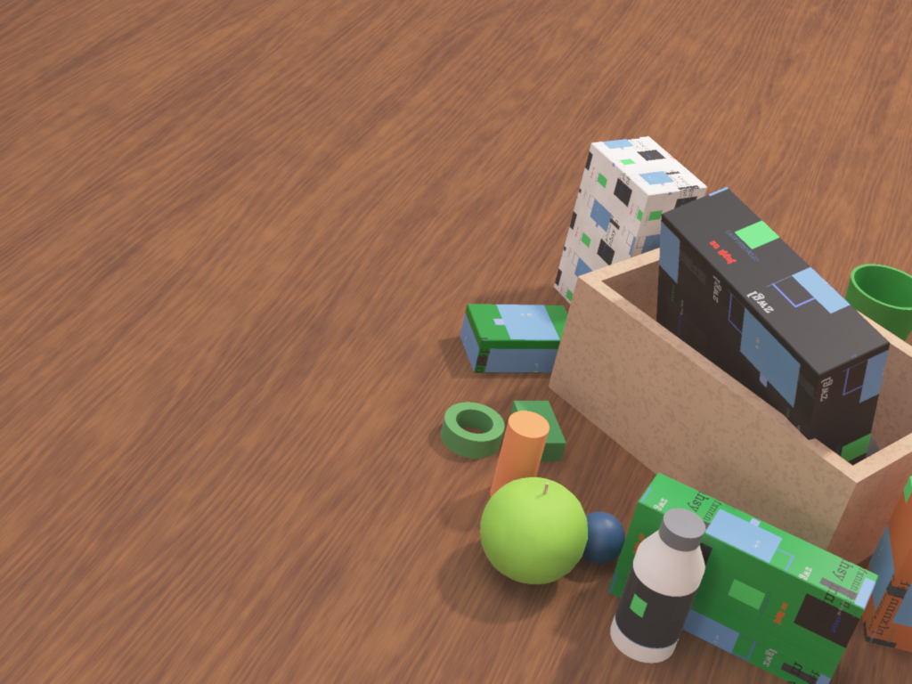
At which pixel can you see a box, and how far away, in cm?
[759, 586], 105.1 cm

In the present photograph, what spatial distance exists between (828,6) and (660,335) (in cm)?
122.8

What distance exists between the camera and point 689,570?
102.5 cm

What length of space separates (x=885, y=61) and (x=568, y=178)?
2.316ft

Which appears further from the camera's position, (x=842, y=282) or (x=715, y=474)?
(x=842, y=282)

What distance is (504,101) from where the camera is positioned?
177.7 centimetres

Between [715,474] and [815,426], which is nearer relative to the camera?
[815,426]

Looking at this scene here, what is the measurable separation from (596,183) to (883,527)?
0.409 metres

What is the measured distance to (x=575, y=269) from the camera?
1.420m

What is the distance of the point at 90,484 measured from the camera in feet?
3.660

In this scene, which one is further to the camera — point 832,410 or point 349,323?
point 349,323

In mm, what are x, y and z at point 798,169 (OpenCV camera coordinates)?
(413, -208, 1771)

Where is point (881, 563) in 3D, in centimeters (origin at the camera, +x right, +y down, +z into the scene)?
(32.8, 17.1, 113.2)

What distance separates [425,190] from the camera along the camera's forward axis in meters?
1.570

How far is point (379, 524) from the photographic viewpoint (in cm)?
113.8

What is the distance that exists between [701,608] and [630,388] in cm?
22.6

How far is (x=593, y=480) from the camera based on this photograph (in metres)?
1.227

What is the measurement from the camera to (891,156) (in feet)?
6.068
